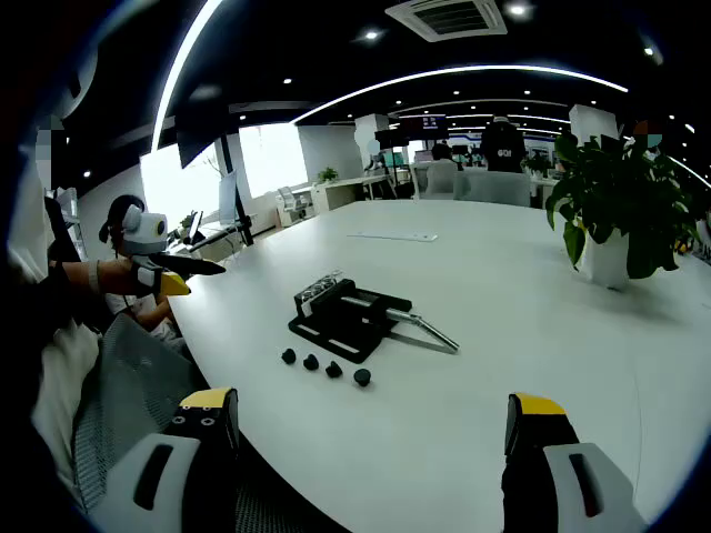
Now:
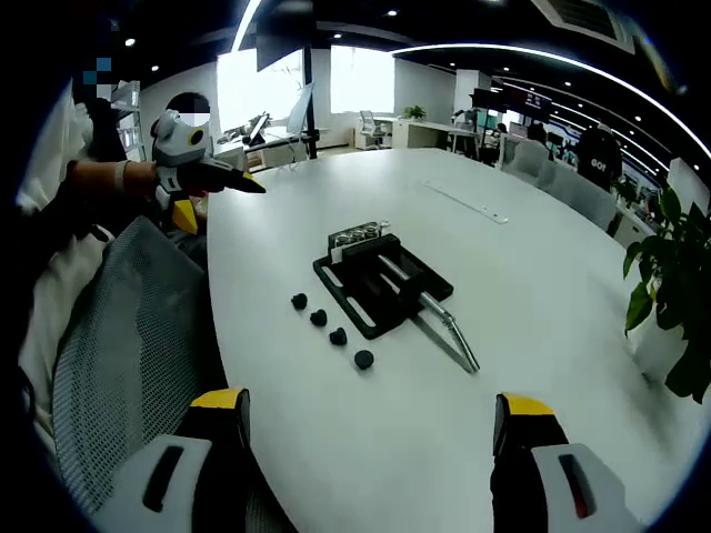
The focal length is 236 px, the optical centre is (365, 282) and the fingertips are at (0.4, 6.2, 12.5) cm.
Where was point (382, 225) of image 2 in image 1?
[335, 274]
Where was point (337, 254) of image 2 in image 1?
[307, 308]
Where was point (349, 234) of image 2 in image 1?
[311, 289]
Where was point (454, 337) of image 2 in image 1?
[429, 332]
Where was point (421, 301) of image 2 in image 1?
[389, 316]
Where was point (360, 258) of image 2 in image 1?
[327, 304]
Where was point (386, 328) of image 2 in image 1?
[369, 350]
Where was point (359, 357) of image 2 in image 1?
[358, 375]
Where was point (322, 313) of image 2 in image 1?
[312, 357]
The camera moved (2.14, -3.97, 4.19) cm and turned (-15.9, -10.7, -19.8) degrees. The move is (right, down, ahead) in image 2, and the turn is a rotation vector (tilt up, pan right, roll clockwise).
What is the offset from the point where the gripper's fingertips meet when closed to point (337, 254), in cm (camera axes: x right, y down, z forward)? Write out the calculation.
Match in image 1: (307, 308)
Lens distortion: small
Corrected for the turn = (307, 308) rotated by (15.9, 10.7, 19.8) degrees = (357, 230)
Parallax in y = 230 - 254 = -24 px
Pixels from centre = 230 - 282 = -52 px
Depth = (focal length · move down - pixels from centre · move ahead) / parallax = (236 · (-3.97) - (-52) · 4.19) / (-24) = (-936.92 - (-217.88)) / (-24) = -719.04 / (-24) = 30.0 cm
Right of the camera = (x - centre x) · depth / focal length = (337 - 365) · 30.0 / 236 = -3.6 cm
Down from the camera = (y - centre y) · depth / focal length = (254 - 282) · 30.0 / 236 = -3.6 cm
From the fingertips = (right, down, depth) - fingertips = (-3.6, -3.6, 30.0) - (0.4, 6.2, 12.5) = (-4.0, -9.8, 17.5) cm
If I closed now, would that point be between the fingertips? no
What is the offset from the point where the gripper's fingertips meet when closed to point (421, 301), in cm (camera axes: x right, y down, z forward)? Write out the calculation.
Match in image 1: (389, 316)
Lens distortion: small
Corrected for the turn = (389, 316) rotated by (15.9, 10.7, 19.8) degrees = (432, 265)
Parallax in y = 265 - 301 = -36 px
Pixels from centre = 265 - 282 = -17 px
Depth = (focal length · move down - pixels from centre · move ahead) / parallax = (236 · (-3.97) - (-17) · 4.19) / (-36) = (-936.92 - (-71.23)) / (-36) = -865.69 / (-36) = 24.0 cm
Right of the camera ≈ 5.9 cm
Down from the camera ≈ 2.0 cm
From the fingertips = (right, down, depth) - fingertips = (5.9, 2.0, 24.0) - (0.4, 6.2, 12.5) = (5.5, -4.2, 11.5) cm
If I closed now, would that point be between the fingertips? no
